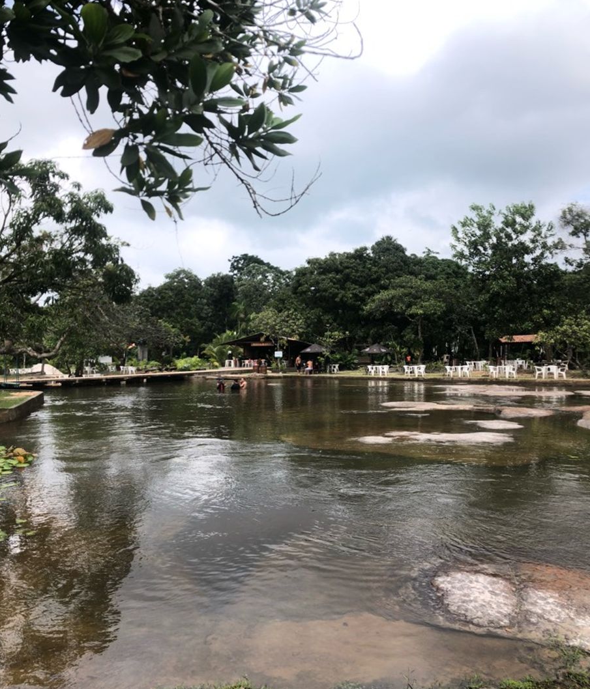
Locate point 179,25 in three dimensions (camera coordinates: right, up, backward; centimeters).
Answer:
(-48, 132, -219)

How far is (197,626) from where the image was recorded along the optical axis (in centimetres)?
315

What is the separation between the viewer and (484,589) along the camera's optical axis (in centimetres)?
352

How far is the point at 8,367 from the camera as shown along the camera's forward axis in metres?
36.5

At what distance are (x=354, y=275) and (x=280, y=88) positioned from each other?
35226mm

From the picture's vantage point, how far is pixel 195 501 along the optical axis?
19.2ft

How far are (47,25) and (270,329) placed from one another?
34.8 meters

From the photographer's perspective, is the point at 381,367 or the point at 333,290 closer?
the point at 381,367

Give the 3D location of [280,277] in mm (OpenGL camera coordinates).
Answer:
(-1519, 6853, -53801)

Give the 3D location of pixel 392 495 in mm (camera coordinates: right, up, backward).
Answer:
(1077, -1661, -5860)

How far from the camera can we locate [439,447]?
856 centimetres

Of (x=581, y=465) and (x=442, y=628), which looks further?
(x=581, y=465)

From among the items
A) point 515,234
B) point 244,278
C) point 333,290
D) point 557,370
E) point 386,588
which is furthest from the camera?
point 244,278

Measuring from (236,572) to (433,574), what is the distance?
1424mm

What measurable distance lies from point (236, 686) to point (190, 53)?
2.79 meters

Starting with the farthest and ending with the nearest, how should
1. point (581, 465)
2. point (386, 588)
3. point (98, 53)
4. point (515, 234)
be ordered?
point (515, 234) → point (581, 465) → point (386, 588) → point (98, 53)

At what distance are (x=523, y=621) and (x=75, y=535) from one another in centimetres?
368

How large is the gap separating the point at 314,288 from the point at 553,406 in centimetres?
2536

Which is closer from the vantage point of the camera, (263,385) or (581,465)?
(581,465)

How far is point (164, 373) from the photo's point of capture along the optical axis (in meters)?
31.8

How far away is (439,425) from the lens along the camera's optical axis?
11.0m

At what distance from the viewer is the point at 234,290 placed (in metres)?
54.6

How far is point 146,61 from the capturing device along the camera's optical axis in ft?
7.00
